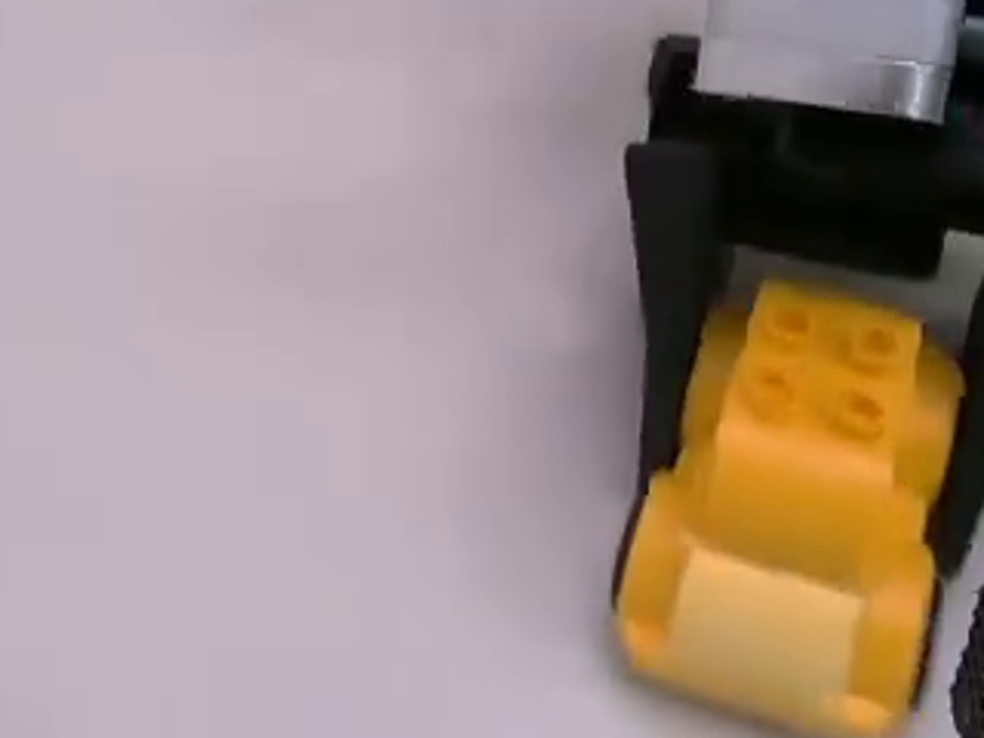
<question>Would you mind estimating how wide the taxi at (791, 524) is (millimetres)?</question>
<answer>51 mm.</answer>
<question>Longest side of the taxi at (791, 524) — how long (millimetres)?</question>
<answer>90 mm.</answer>
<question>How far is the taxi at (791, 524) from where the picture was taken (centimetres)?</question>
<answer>23.0 cm.</answer>
